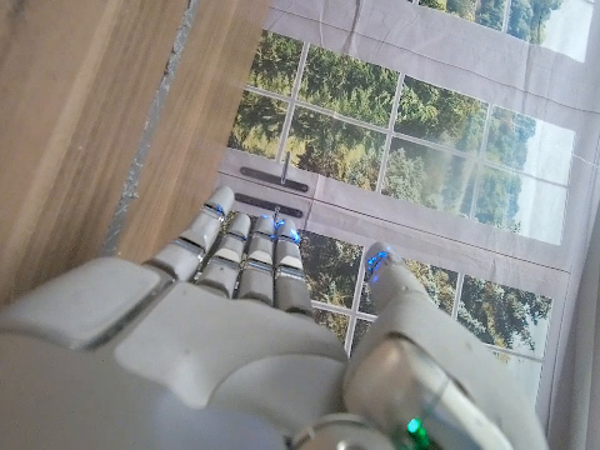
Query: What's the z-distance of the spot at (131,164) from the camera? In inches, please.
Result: 8.5 in
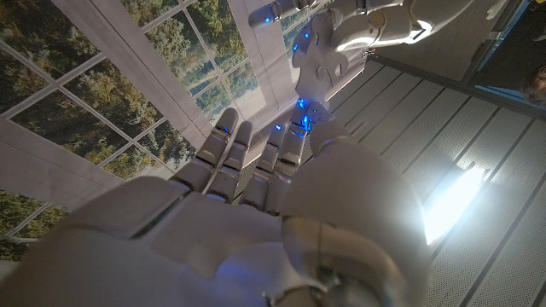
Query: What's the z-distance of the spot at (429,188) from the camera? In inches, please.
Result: 52.6 in
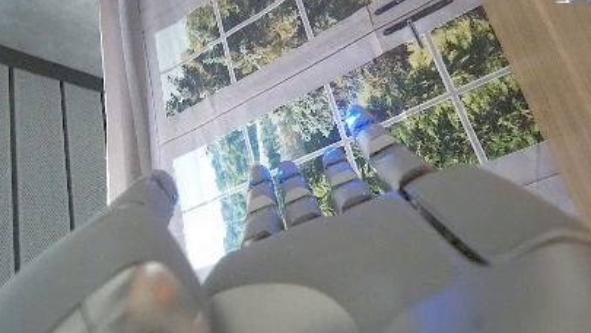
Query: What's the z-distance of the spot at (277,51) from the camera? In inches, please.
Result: 26.9 in
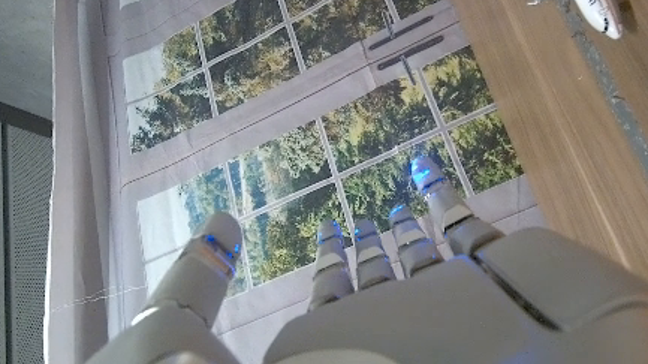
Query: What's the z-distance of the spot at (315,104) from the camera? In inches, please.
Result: 25.1 in
